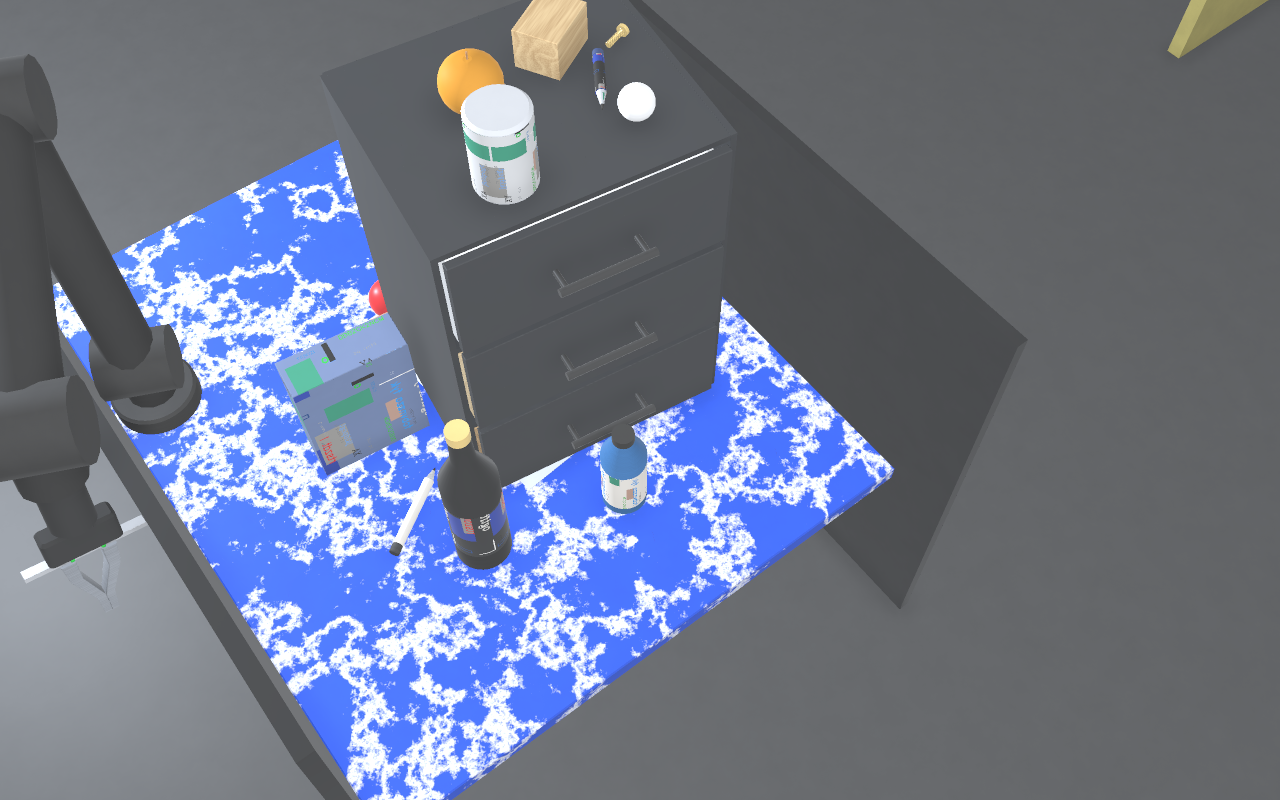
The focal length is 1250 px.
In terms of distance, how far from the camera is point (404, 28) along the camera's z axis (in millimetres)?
3336

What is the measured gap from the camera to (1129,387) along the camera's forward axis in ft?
8.945

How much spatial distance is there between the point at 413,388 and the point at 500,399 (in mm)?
204

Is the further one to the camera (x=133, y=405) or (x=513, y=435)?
(x=133, y=405)

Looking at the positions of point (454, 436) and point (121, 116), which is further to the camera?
point (121, 116)

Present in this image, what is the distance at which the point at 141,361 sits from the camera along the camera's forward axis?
5.535 ft

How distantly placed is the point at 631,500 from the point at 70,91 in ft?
7.557

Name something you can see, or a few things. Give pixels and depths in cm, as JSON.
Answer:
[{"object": "marker", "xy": [412, 514], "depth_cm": 169.9}]

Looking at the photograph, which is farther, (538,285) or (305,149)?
(305,149)

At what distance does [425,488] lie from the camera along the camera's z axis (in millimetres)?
1721

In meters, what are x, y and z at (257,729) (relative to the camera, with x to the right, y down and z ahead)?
(-0.712, 0.614, 2.320)

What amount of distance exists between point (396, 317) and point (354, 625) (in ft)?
1.424

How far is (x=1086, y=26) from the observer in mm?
3342

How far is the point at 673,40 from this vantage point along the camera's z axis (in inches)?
78.90

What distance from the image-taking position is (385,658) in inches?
63.16

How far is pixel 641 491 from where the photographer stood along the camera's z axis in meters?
1.683

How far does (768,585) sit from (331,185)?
3.722ft

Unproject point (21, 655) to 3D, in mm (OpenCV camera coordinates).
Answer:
(-1190, 492, 2397)
